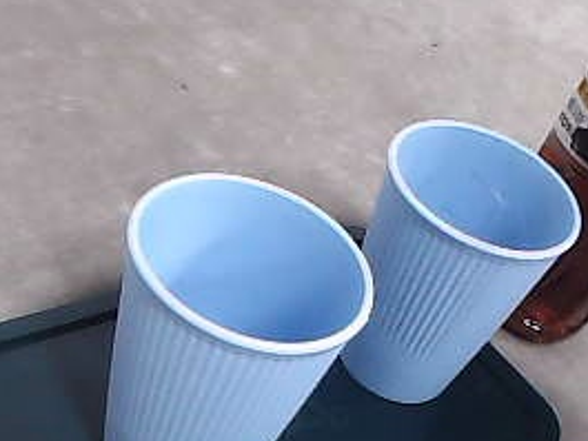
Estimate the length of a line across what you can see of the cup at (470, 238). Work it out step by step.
Real size ≈ 12.3 cm
Edges: (427, 400), (499, 135)
Size in the image = √((499 - 427)² + (400 - 135)²) = 275 px
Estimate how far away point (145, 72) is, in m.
0.585
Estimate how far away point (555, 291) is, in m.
0.507
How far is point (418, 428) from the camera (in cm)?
45.5
